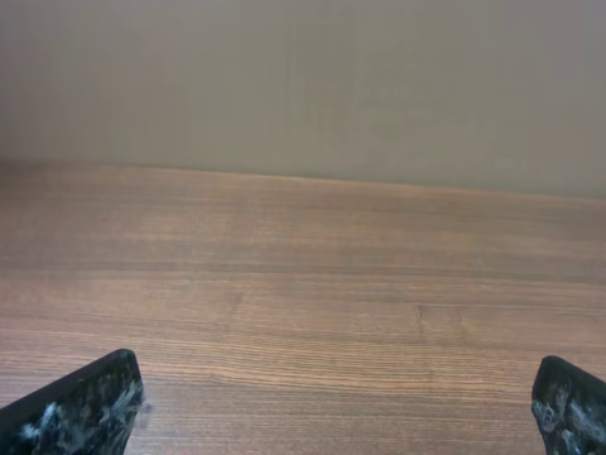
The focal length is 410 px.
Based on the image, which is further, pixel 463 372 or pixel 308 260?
pixel 308 260

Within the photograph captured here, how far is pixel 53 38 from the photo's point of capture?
58.1cm

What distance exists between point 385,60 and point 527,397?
446mm

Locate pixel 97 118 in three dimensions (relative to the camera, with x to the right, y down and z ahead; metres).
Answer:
(-0.299, -0.161, 0.631)

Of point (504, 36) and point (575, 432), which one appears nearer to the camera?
point (575, 432)

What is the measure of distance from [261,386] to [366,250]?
0.682 feet

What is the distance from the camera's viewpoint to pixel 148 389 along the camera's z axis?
0.298m

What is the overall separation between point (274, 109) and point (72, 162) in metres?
0.326

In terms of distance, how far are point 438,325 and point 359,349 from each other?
7.9 centimetres

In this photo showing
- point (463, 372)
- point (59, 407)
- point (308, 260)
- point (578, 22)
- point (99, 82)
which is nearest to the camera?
point (59, 407)

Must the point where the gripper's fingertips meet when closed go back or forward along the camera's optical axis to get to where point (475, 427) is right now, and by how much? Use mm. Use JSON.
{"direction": "forward", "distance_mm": 173}

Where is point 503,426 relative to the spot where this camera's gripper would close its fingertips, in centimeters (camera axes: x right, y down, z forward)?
(13.0, 10.4, 17.4)

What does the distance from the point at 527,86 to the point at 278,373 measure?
1.683 ft

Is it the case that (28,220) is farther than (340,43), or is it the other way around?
(340,43)

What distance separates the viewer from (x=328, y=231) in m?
0.493

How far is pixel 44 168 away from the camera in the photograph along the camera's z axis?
0.639 m

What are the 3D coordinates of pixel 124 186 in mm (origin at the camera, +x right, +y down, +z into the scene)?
(-244, -57, 590)

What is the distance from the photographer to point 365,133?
23.81 inches

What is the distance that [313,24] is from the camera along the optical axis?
539 millimetres

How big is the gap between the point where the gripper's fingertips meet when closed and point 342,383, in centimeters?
22.3

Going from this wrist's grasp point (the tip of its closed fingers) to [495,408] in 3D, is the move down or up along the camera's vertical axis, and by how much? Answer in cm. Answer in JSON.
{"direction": "down", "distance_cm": 9.7}

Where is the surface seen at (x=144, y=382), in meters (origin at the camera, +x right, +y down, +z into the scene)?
(-0.113, 0.111, 0.305)

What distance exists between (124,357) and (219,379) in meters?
0.230

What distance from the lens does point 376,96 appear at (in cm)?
57.6

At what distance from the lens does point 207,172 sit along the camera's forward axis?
0.643 meters

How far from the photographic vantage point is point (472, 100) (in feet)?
1.853

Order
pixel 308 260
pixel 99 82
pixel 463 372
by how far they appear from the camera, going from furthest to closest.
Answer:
1. pixel 99 82
2. pixel 308 260
3. pixel 463 372
